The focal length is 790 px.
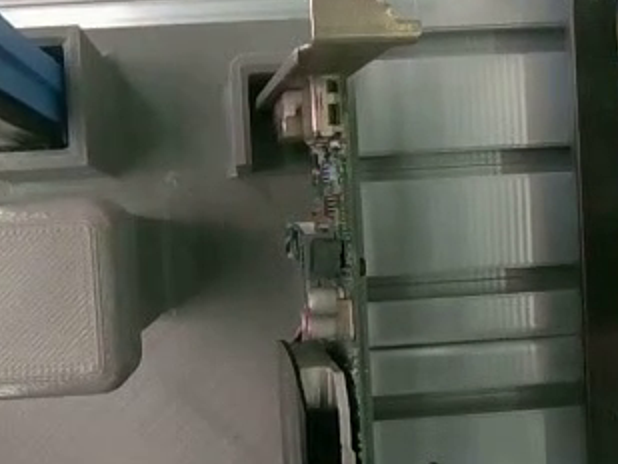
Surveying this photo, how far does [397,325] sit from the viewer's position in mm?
262

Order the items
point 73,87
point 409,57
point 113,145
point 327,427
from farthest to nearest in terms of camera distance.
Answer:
point 409,57 → point 113,145 → point 73,87 → point 327,427

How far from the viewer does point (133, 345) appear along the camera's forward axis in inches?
4.61

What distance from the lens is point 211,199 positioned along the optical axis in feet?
0.826

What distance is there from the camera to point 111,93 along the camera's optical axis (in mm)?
240

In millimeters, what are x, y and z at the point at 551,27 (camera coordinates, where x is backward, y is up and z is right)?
(-263, 67, 79)

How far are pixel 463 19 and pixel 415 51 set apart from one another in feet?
0.062

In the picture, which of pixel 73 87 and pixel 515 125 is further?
pixel 515 125

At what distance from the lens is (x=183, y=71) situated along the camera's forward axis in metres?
0.251

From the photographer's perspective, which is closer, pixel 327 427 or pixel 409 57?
pixel 327 427

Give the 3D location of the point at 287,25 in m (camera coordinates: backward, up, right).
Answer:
(-0.254, 0.066, -0.007)

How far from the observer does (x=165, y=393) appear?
25.1 centimetres

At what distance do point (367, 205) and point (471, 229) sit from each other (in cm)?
3.5

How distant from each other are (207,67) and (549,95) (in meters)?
0.112

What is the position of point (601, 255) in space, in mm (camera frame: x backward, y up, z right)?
(-246, -7, 90)

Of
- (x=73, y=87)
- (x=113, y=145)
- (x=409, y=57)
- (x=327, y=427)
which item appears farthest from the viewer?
(x=409, y=57)

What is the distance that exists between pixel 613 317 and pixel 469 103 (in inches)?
3.23

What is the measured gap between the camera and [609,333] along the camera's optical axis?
24.6 cm

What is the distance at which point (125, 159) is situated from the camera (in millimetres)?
250

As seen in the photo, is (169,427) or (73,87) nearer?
(73,87)

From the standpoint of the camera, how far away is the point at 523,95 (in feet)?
0.862

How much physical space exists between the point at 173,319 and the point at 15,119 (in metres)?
0.092

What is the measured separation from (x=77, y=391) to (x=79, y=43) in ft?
0.406
